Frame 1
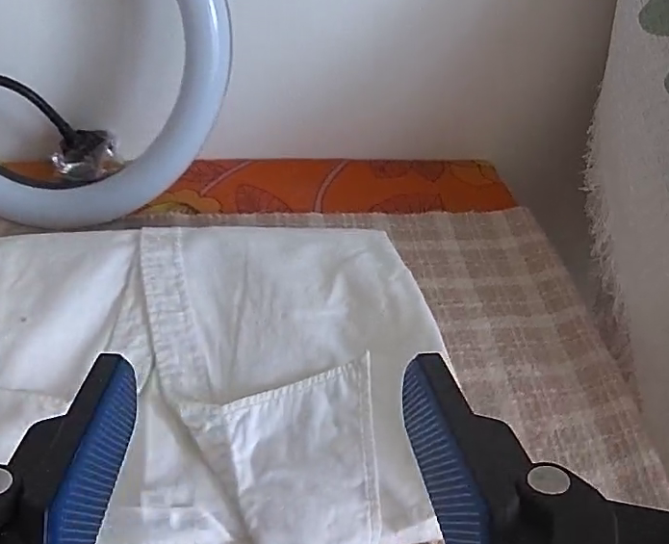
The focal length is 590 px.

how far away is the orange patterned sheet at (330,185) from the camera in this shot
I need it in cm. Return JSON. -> {"value_cm": 46.6}
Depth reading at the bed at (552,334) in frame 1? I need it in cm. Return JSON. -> {"value_cm": 36.2}
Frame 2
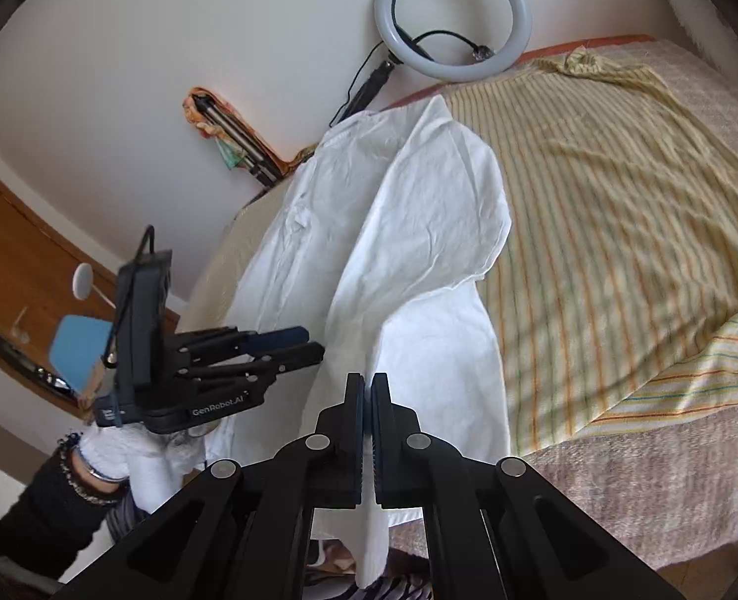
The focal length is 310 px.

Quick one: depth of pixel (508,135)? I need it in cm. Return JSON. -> {"value_cm": 24.4}
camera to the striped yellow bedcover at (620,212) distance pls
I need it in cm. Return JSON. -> {"value_cm": 13.7}
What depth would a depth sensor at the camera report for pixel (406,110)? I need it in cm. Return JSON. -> {"value_cm": 40.5}
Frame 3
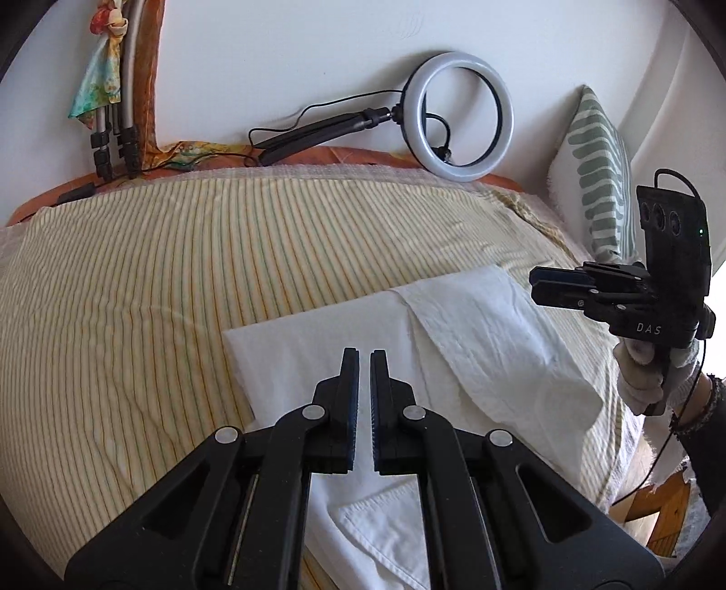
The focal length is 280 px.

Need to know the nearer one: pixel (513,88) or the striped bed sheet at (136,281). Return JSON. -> {"value": "striped bed sheet at (136,281)"}
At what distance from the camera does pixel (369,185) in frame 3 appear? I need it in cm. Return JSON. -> {"value_cm": 34.4}
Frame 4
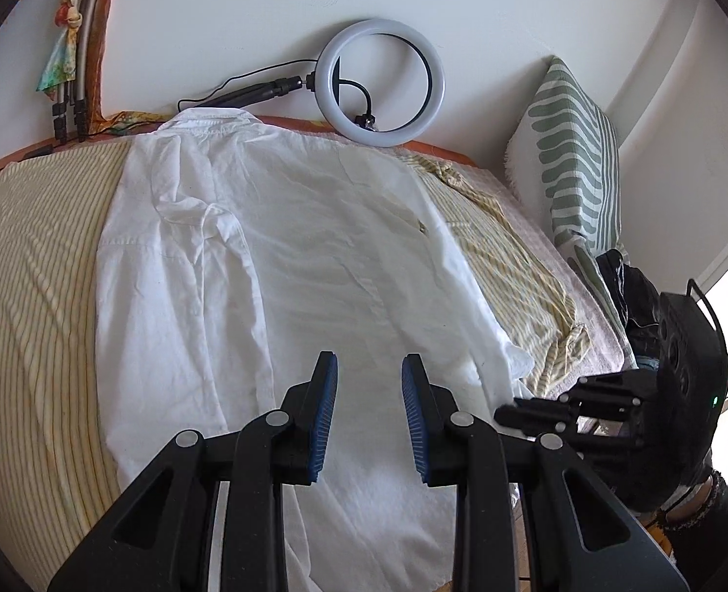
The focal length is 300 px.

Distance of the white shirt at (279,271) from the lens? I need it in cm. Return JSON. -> {"value_cm": 25.0}
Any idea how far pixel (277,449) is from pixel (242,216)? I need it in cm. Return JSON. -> {"value_cm": 25.6}
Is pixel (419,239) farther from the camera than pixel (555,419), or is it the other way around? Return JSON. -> {"value": "pixel (419,239)"}
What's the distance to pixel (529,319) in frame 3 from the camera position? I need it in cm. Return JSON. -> {"value_cm": 21.8}
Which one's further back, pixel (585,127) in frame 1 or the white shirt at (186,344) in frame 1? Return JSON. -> {"value": "pixel (585,127) in frame 1"}
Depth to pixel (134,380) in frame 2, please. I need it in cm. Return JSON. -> {"value_cm": 13.9}
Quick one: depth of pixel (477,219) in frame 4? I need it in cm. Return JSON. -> {"value_cm": 44.8}
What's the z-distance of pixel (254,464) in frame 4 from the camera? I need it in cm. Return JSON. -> {"value_cm": 5.6}
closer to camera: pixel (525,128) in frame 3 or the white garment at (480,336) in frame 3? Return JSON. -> {"value": "white garment at (480,336) in frame 3"}
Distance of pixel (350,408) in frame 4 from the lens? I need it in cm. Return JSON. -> {"value_cm": 20.0}
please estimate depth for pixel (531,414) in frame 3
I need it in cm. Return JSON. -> {"value_cm": 16.4}
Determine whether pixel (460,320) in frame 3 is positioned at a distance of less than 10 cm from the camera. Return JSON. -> {"value": false}
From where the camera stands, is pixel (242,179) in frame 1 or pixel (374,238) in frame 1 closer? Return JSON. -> {"value": "pixel (374,238) in frame 1"}
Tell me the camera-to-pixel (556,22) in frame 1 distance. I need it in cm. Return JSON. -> {"value_cm": 42.9}
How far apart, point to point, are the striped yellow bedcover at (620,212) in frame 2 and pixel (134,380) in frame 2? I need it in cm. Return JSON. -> {"value_cm": 31.8}
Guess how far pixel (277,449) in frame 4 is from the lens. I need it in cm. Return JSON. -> {"value_cm": 6.6}
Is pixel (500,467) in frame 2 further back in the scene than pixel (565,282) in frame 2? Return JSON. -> {"value": false}
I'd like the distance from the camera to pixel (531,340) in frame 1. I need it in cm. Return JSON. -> {"value_cm": 35.7}
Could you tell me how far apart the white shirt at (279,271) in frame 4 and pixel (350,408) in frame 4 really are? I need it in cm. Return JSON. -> {"value_cm": 12.8}
